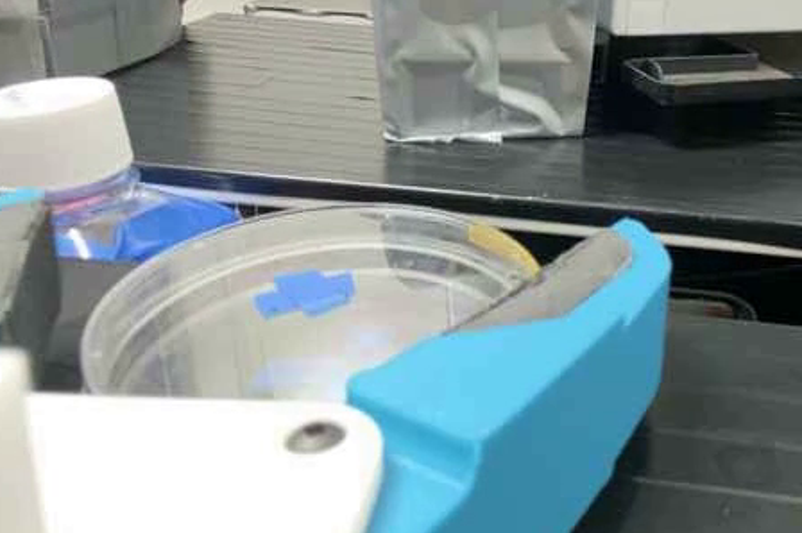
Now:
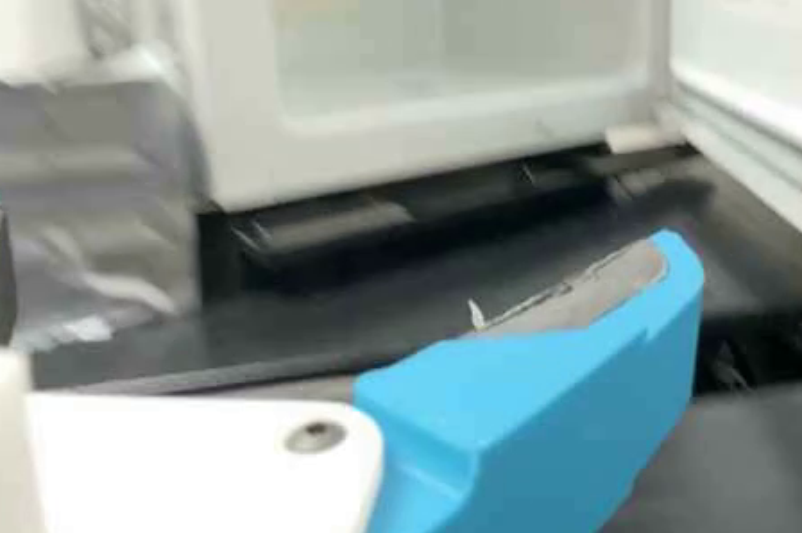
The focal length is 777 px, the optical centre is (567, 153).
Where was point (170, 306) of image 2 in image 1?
[558, 126]
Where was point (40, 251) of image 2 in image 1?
[460, 51]
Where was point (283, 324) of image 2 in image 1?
[672, 168]
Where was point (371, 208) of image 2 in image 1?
[754, 65]
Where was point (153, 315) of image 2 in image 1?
[542, 133]
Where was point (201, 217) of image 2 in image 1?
[596, 43]
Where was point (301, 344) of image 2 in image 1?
[698, 191]
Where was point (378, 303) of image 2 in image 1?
[769, 167]
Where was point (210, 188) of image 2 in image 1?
[609, 14]
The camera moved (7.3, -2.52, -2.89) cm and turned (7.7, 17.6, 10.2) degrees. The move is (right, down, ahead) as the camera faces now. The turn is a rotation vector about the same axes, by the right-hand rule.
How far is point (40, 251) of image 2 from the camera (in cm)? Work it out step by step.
Match in image 1: (460, 51)
Lens distortion: too large to triangulate
Depth by eye ≈ 32.6 cm
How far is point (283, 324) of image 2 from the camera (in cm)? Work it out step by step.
Match in image 1: (672, 168)
Lens distortion: small
Without the rotation = (672, 168) rotated by (-7.7, -17.6, -10.2) degrees = (443, 276)
Shift in x = 443 - 283 = 160 px
Pixels from centre = 443 - 567 = -124 px
Depth = (focal length × move right - pixels from centre × move ahead) / shift = (777 × 7.3 - (-124) × (-2.89)) / 160 = (5672.1 - 358.36) / 160 = 5313.74 / 160 = 33.2 cm
